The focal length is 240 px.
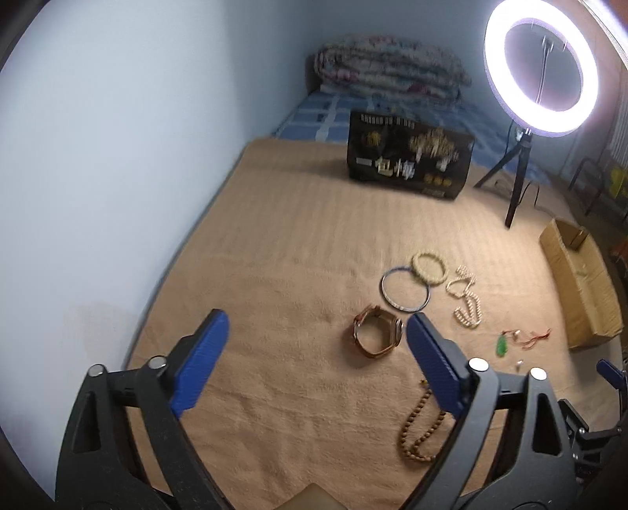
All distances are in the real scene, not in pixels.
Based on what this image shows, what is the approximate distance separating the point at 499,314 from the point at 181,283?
466 mm

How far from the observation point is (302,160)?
0.515 meters

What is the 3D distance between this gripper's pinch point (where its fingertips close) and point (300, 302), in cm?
17.1

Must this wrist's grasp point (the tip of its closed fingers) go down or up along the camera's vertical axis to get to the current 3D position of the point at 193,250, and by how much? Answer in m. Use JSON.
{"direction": "up", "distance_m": 0.030}

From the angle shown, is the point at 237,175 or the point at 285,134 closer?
the point at 237,175

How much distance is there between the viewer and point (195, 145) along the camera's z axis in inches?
14.35

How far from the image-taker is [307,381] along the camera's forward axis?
23.3cm

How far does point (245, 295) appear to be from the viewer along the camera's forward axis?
30.3cm

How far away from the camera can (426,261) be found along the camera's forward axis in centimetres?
33.4

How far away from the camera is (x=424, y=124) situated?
0.350m

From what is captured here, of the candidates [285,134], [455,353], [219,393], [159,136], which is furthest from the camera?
[285,134]

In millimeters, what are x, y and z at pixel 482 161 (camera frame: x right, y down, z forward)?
(515, -265, 578)

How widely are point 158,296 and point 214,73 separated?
1.359 feet

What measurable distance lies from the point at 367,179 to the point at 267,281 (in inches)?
11.08

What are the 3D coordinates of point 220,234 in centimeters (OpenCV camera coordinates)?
(-15.4, -2.0, 37.3)

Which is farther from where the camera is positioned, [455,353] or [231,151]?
[231,151]

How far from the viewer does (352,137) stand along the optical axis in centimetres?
40.9

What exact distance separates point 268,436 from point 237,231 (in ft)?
0.987

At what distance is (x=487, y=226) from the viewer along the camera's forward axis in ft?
1.246

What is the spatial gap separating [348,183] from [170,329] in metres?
0.397

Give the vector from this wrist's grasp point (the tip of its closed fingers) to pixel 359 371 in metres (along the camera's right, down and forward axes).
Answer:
(0.049, 0.102, 0.108)

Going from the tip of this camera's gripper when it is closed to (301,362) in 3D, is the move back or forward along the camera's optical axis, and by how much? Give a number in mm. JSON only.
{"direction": "forward", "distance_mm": 117}

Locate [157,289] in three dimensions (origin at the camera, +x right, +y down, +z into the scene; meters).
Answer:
(-0.249, 0.068, 0.321)

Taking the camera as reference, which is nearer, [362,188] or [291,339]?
[291,339]

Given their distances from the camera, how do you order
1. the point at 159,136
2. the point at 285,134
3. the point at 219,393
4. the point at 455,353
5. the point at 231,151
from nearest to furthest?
the point at 455,353 → the point at 219,393 → the point at 159,136 → the point at 231,151 → the point at 285,134

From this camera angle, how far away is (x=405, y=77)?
2.785ft

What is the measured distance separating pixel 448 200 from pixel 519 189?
0.540ft
